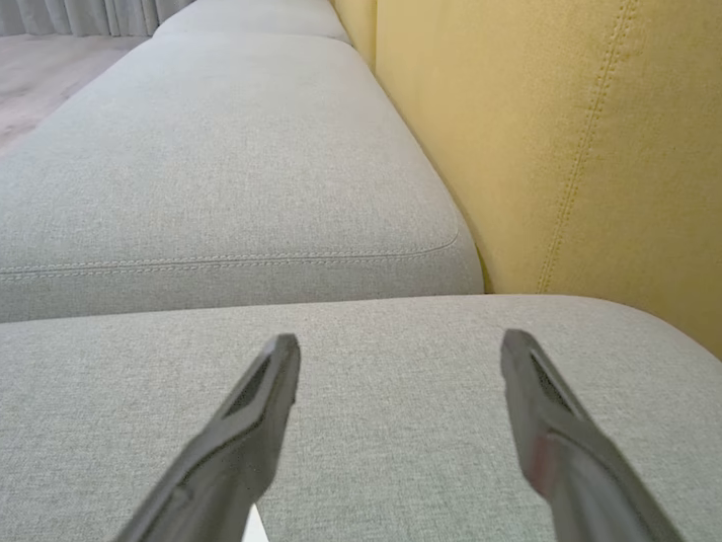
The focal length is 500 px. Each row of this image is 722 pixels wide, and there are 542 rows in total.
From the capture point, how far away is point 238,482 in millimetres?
76

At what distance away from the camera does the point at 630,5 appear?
36.1 cm

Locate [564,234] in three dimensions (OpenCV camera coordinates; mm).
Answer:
(189, -34, 457)

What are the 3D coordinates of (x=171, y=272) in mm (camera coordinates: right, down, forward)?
(-167, 2, 454)

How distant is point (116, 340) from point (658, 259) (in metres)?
0.456

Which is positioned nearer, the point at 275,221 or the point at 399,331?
the point at 399,331

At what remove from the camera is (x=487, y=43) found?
21.93 inches

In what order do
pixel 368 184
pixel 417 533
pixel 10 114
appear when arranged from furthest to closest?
pixel 10 114, pixel 368 184, pixel 417 533

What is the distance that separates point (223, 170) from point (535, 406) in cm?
51.0

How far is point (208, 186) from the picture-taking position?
0.522m

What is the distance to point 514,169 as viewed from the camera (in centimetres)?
49.4

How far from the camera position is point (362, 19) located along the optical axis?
1448mm

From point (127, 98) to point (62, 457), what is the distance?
65.3 cm

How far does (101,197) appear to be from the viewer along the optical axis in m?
0.500

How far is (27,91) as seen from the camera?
2.105m

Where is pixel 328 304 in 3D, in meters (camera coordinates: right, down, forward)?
(-0.024, 0.025, 0.373)

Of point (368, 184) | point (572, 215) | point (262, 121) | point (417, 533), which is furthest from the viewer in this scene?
point (262, 121)

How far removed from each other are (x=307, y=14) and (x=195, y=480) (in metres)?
1.859

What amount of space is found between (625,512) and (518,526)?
16.1cm

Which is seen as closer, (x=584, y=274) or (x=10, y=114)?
(x=584, y=274)

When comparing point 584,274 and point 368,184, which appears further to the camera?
point 368,184

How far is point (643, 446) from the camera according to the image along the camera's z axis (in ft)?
0.802

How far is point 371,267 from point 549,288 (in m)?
0.179
